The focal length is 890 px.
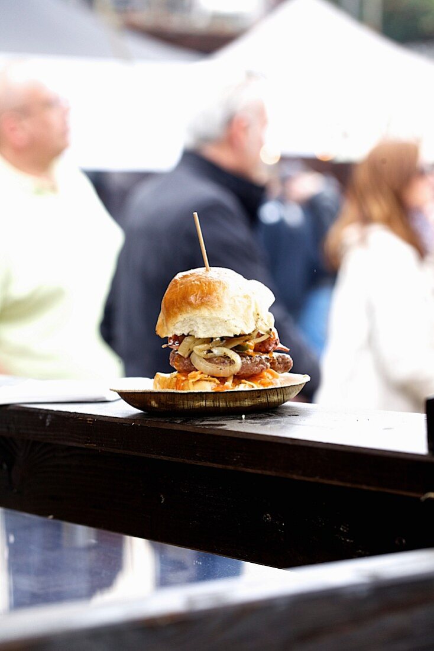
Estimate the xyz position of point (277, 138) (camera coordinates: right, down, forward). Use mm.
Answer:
(365, -1126, 5383)

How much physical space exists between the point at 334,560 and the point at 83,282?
104 inches

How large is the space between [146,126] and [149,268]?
1485 millimetres

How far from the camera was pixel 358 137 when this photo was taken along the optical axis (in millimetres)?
5281

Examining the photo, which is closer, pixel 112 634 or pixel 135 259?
pixel 112 634

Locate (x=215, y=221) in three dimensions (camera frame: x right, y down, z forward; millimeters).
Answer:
(-6, -424, 3658)

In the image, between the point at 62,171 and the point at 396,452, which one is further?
the point at 62,171

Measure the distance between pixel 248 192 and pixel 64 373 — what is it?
3.66 feet

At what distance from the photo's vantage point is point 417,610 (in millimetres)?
796

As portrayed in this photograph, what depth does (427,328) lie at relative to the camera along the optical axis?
3.72m

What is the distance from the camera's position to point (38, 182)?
399 cm

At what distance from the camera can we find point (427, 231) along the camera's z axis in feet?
14.0

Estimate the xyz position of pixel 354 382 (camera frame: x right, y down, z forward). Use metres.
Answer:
(0.59, 0.24, 3.86)

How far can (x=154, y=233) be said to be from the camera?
145 inches

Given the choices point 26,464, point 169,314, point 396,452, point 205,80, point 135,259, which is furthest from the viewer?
point 205,80

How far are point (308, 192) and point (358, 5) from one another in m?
1.26

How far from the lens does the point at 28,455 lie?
2068mm

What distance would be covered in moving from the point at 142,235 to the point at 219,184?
0.43m

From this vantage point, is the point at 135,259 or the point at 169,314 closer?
the point at 169,314

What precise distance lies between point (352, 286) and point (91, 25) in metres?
2.25

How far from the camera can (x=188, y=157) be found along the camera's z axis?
3924 millimetres

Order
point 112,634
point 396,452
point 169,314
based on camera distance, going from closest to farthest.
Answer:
1. point 112,634
2. point 396,452
3. point 169,314

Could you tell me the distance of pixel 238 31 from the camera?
562 centimetres
